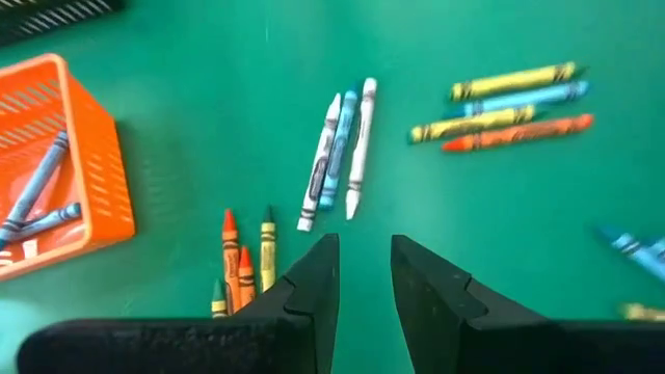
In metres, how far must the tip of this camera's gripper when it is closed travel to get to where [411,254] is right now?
0.02

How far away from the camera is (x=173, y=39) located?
0.25 metres

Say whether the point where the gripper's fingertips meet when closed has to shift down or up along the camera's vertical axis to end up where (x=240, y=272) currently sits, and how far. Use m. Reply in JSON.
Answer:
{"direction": "down", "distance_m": 0.031}

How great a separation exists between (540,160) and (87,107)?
0.921ft

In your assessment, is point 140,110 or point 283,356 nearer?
point 283,356

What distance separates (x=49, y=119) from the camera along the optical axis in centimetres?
22.3

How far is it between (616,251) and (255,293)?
21.9 cm

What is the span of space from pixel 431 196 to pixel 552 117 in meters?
0.09

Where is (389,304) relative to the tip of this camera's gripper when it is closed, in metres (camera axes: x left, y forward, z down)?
(-0.022, 0.093, 0.050)

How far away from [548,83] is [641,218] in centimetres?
9.9

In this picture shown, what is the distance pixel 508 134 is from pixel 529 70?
5.1 cm

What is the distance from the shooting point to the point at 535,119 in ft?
0.71

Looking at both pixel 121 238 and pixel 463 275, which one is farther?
pixel 121 238

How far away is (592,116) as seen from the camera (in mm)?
214

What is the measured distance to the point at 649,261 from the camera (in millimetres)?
189

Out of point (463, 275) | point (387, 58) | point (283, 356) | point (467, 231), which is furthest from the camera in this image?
point (387, 58)

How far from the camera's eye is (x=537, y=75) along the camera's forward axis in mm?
215

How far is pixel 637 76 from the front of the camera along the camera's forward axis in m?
0.22

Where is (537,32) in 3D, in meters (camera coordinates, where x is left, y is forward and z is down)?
(-0.138, 0.227, -0.107)

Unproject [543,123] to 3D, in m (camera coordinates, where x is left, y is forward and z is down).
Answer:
(-0.132, 0.211, -0.042)

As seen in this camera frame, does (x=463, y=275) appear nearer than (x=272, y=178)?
Yes

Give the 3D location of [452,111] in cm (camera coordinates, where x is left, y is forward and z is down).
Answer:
(-7.6, 21.9, -5.1)

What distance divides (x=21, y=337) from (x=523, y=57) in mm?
377

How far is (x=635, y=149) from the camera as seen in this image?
0.683 feet

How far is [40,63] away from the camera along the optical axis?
18.6 centimetres

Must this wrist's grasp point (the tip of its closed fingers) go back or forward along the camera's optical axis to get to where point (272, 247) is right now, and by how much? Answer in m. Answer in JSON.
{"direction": "forward", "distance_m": 0.098}

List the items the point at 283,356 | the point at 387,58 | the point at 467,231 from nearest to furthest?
1. the point at 283,356
2. the point at 467,231
3. the point at 387,58
